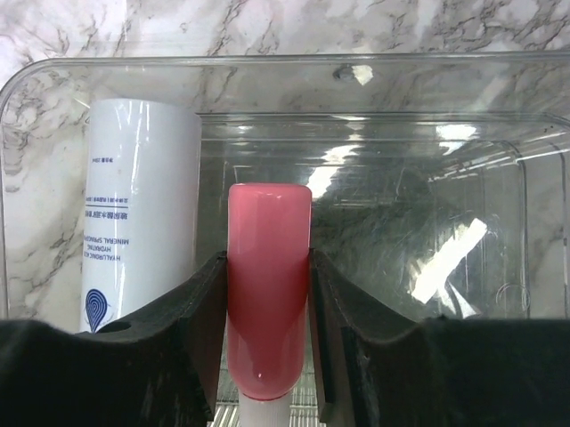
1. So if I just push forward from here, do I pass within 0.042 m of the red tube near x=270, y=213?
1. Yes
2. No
1. Yes
